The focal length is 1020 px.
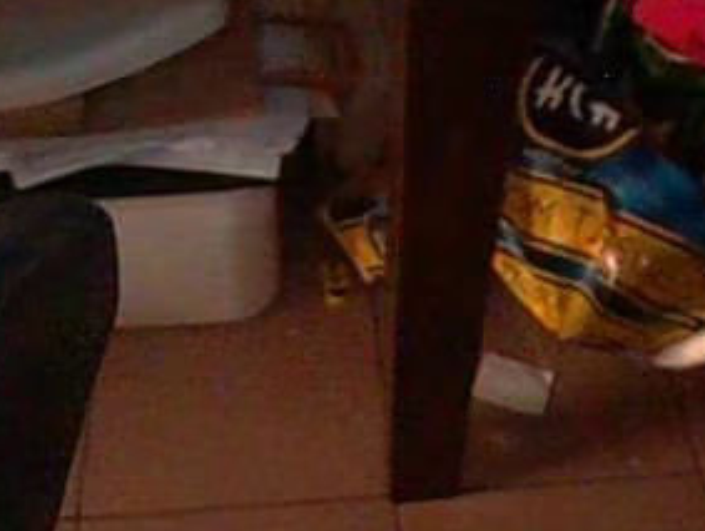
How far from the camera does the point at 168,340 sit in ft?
3.103

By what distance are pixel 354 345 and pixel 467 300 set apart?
0.995ft

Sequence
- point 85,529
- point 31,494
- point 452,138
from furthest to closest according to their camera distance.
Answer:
point 85,529 → point 452,138 → point 31,494

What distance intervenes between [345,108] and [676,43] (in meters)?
0.315

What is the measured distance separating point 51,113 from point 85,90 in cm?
3.4

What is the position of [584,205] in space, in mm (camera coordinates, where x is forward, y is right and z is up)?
(886, 203, 53)

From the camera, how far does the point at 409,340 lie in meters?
0.701

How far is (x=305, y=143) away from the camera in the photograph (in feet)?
3.185

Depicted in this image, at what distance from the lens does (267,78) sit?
0.878 meters

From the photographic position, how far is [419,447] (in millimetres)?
827

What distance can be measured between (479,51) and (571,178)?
43.2 centimetres

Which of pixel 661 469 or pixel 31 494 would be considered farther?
pixel 661 469

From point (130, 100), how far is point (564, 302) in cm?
42.3

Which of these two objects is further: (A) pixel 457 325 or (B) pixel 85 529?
(B) pixel 85 529

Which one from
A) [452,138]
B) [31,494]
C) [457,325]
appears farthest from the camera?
[457,325]

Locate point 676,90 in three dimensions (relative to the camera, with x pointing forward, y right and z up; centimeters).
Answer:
(95.4, 30.9, 16.7)

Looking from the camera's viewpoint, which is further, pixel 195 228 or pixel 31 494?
pixel 195 228

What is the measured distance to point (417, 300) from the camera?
659 millimetres

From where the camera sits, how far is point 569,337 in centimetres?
94.3

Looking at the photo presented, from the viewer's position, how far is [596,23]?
38.76 inches

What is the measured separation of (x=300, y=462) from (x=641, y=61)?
1.618 ft

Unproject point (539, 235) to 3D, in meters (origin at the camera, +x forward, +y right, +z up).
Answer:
(0.913, 0.168, 0.028)

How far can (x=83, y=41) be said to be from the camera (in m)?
0.831
